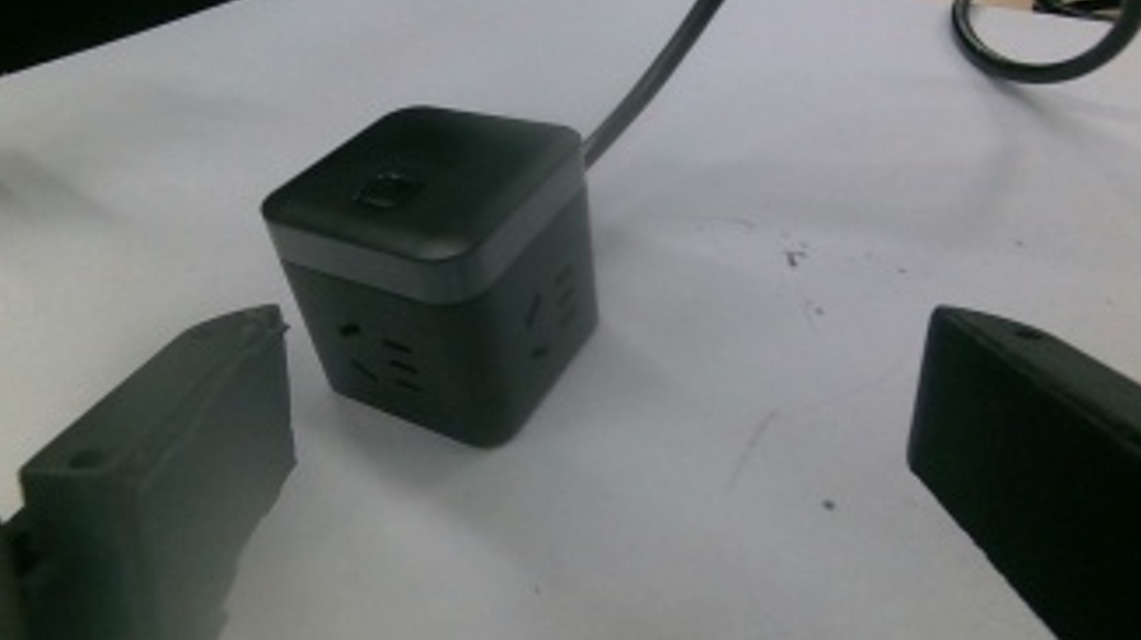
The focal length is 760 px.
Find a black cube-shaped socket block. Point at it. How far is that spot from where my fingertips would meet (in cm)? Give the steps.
Where the fingertips would meet: at (591, 337), depth: about 11.2 cm
Black cube-shaped socket block: at (432, 222), depth: about 15.6 cm
Forward = object depth - fingertip depth = 15.6 - 11.2 = 4.4 cm
Right of the fingertips: about -2.9 cm
Down from the fingertips: about -2.1 cm
Distance = sqrt(forward^2 + right^2 + down^2) = sqrt(4.4^2 + (-2.9)^2 + (-2.1)^2) = 5.7 cm
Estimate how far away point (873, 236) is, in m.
0.226
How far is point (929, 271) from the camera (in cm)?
21.0
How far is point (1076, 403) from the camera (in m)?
0.073
